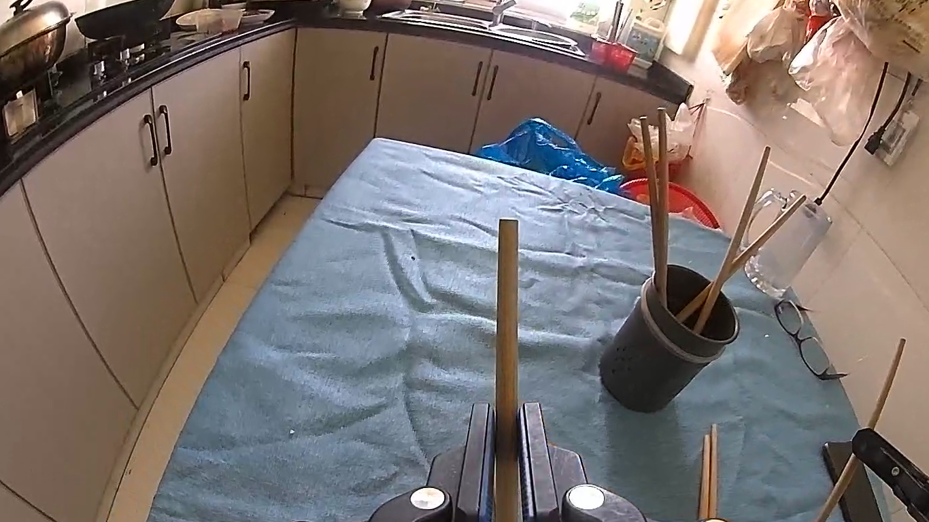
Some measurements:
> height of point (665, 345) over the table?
about 3.0 inches
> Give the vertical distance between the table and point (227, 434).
about 0.0 inches
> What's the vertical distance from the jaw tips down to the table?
about 5.6 inches
